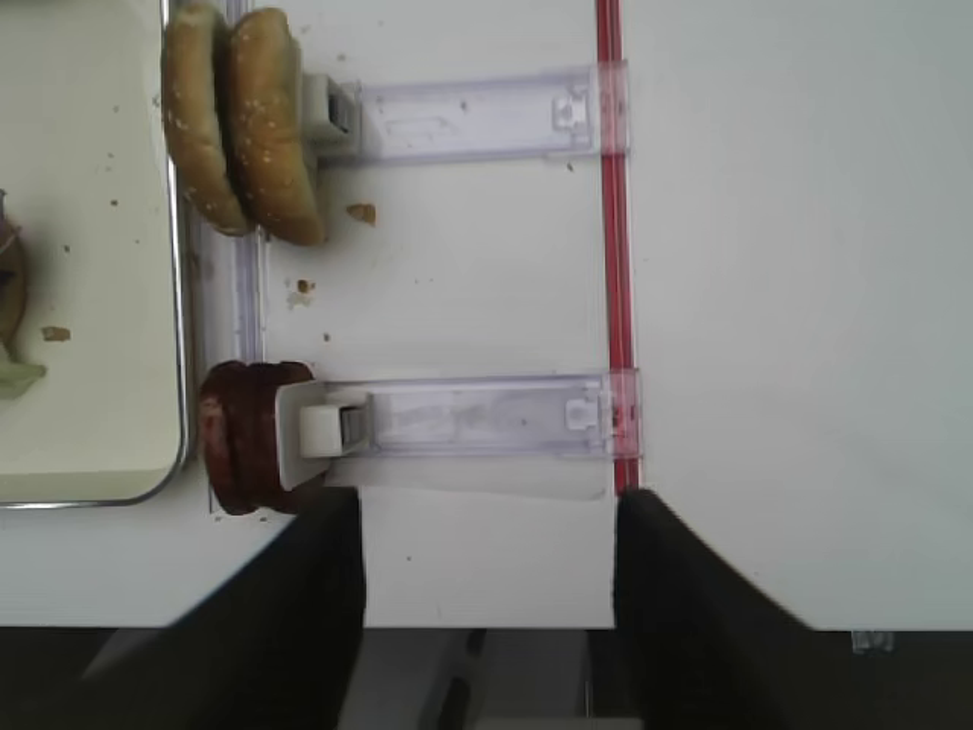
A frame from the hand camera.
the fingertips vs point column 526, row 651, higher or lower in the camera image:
higher
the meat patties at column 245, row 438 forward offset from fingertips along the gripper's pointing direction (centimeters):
14.5
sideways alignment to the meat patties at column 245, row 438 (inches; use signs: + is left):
+3.5
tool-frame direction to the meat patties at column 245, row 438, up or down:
down
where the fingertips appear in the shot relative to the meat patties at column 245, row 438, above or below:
below
